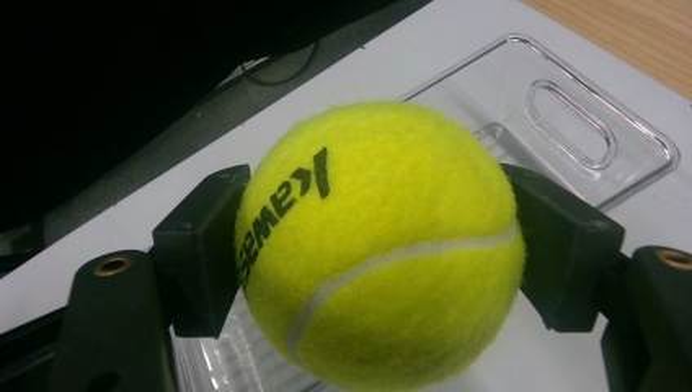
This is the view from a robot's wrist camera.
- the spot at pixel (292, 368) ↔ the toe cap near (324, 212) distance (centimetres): Not in the image
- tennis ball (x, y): (379, 245)
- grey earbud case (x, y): No grey earbud case visible
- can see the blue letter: No
